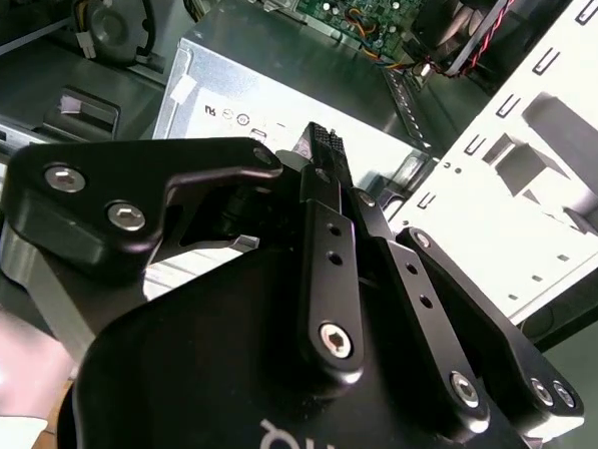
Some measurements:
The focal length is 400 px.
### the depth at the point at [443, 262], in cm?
From where the picture was taken, the point at [443, 262] is about 12.1 centimeters away.

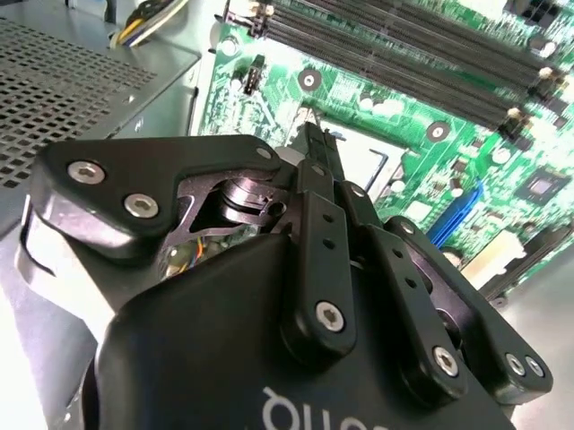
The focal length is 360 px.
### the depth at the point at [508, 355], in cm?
From where the picture was taken, the point at [508, 355] is about 8.9 centimeters away.

